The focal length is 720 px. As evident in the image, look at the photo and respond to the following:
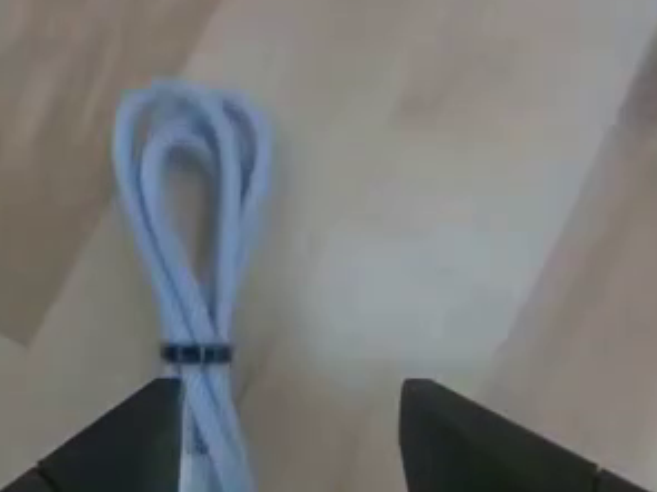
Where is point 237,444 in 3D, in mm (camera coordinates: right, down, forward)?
(-19, 40, 142)

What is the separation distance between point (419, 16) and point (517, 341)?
0.074 meters

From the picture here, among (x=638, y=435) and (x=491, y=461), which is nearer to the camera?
(x=491, y=461)

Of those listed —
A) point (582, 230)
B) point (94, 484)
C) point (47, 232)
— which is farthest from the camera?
point (582, 230)

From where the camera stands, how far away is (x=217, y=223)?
5.88 inches

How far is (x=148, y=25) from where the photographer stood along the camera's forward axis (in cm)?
15.4

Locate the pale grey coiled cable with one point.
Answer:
(188, 321)

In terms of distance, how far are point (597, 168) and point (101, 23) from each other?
11.2 centimetres

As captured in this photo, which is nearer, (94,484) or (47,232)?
(94,484)

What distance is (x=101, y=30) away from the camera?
5.99 inches

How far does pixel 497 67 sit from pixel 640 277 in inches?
2.16

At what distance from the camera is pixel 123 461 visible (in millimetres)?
72

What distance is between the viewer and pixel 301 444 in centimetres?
14.8

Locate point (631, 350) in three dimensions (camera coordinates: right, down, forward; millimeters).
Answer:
(64, 23, 164)

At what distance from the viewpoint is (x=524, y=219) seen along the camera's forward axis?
0.164 meters

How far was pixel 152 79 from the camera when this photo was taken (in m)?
0.153

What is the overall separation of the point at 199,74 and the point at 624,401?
4.51 inches

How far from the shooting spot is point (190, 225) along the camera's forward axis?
0.150 meters
